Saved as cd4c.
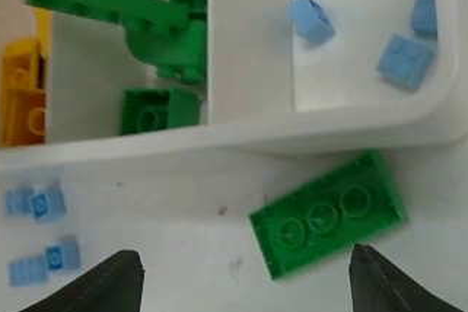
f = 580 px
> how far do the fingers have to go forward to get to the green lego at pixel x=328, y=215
roughly 2.5 inches
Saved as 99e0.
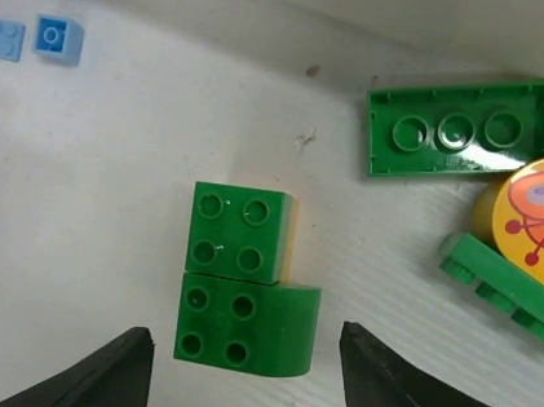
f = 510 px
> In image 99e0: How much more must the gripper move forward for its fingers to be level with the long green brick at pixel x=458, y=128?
roughly 3.0 inches
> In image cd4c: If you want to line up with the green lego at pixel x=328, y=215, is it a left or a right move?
right
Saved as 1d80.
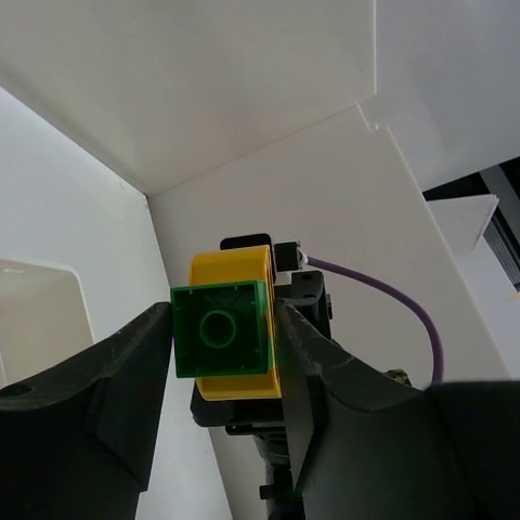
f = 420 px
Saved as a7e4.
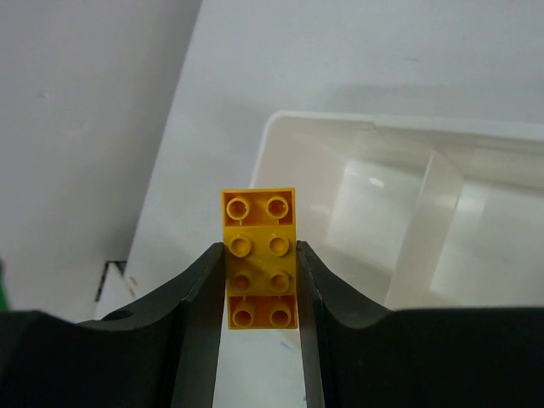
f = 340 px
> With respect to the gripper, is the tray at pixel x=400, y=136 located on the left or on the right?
right
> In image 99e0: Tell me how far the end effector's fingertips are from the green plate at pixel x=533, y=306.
roughly 3.6 inches
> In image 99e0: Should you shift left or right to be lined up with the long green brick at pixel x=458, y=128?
right
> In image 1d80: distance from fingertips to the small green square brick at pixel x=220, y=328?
roughly 0.3 inches
